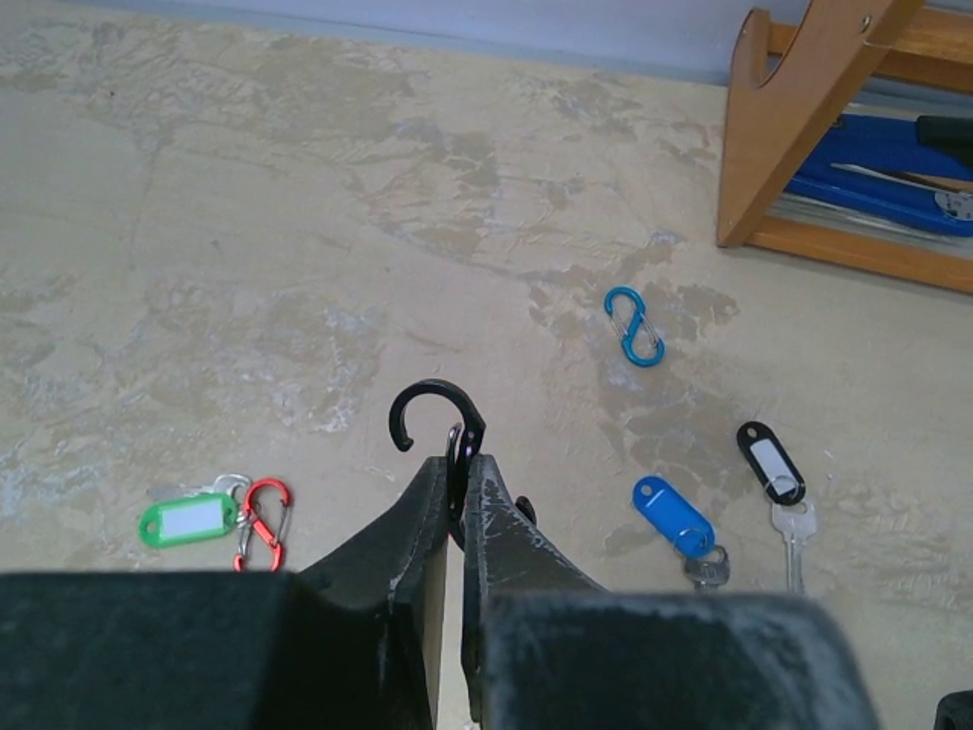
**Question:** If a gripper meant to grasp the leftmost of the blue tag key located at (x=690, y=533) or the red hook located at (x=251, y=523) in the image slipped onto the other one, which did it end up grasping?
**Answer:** The blue tag key

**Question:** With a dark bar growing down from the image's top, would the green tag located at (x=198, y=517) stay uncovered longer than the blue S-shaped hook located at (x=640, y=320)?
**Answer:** Yes

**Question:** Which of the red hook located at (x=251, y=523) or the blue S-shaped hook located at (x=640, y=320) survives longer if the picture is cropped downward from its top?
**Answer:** The red hook

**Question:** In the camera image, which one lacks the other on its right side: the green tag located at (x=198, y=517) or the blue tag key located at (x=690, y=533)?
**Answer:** The blue tag key

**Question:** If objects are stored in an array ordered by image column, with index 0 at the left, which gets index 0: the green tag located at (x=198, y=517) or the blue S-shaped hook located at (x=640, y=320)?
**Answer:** The green tag

